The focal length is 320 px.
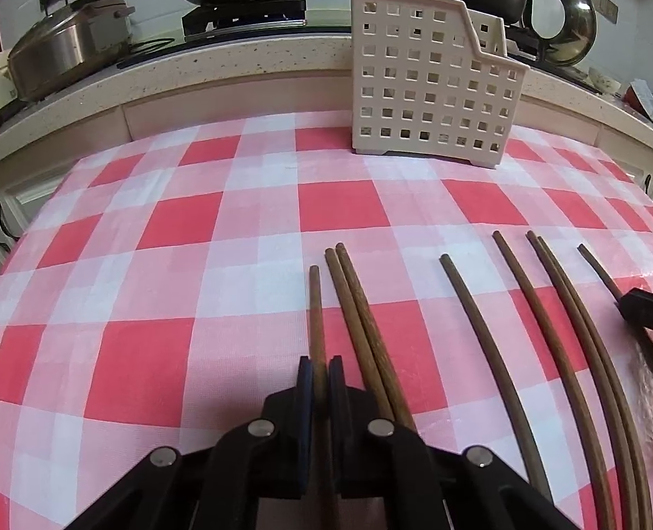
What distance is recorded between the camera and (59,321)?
0.145 meters

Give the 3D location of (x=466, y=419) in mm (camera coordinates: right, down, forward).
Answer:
(59, 63, 112)

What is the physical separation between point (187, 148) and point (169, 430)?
278 millimetres

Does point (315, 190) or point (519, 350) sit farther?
point (315, 190)

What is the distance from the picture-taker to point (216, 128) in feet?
1.076

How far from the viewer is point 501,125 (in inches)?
8.95

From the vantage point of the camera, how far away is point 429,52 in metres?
0.193

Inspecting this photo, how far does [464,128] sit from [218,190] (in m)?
0.209

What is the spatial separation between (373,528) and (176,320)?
131mm

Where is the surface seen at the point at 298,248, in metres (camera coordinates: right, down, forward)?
(-0.016, -0.010, 0.183)

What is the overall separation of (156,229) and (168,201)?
1.39 inches

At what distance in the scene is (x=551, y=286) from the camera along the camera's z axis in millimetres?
161

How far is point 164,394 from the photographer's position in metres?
0.120

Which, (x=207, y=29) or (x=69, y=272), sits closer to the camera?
(x=69, y=272)

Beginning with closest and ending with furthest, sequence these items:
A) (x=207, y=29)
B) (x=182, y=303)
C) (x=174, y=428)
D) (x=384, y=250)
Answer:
(x=174, y=428)
(x=182, y=303)
(x=384, y=250)
(x=207, y=29)

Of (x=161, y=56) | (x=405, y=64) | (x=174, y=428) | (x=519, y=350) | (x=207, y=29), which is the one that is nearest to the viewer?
(x=174, y=428)

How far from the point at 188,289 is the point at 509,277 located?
0.602ft

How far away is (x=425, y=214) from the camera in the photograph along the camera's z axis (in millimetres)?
205

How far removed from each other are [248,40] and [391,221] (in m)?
0.272

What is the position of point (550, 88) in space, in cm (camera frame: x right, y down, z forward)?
(30.2, -24.7, 30.1)

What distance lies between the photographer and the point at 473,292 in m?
0.159

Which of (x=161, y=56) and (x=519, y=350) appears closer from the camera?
(x=519, y=350)

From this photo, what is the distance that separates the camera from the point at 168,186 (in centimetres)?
24.1
